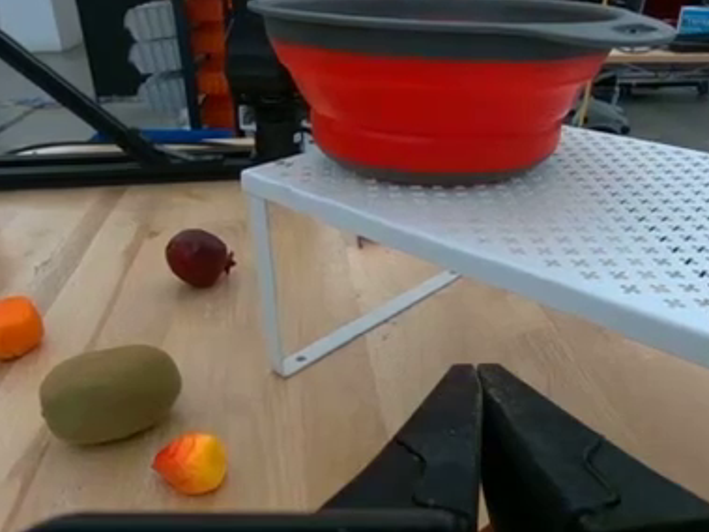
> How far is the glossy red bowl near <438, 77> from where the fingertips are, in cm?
17
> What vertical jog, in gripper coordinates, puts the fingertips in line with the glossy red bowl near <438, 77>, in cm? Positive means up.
5
